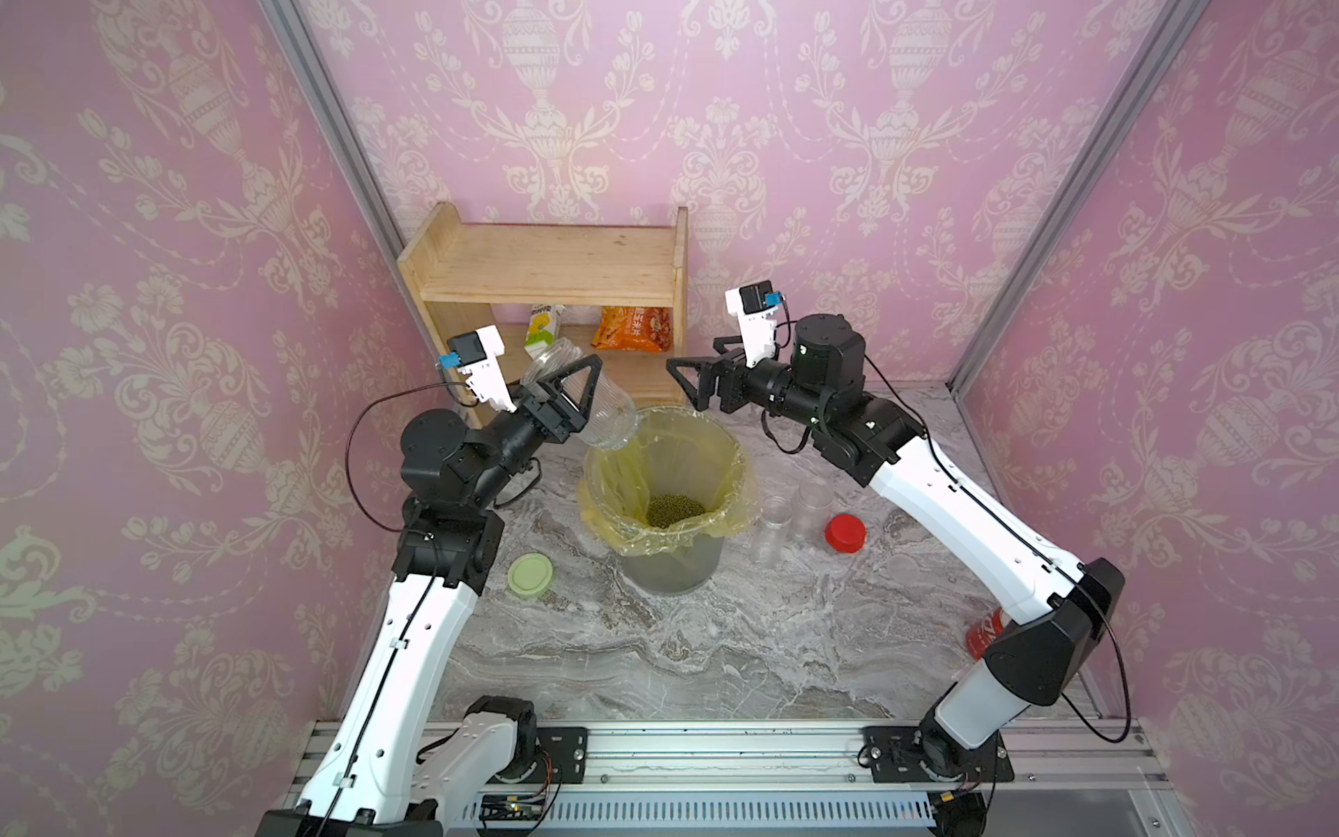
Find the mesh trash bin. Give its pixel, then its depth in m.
(685, 567), 0.821 m
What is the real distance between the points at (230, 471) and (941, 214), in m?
1.16
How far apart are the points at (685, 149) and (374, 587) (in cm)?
93.9
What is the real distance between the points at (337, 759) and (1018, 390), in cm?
120.6
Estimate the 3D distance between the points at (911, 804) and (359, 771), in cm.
70.1
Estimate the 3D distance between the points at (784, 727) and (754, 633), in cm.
14.2
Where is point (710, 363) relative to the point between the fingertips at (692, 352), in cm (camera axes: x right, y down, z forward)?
1.8, 2.8, -10.1
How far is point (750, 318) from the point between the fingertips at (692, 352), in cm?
11.3
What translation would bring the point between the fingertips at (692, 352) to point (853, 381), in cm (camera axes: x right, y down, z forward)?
16.1, 5.3, -15.2
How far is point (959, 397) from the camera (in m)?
1.27
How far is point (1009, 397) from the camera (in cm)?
108.4
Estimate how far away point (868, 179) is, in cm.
88.8
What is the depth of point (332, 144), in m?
0.81
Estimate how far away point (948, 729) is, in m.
0.64
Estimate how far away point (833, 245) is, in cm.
98.3
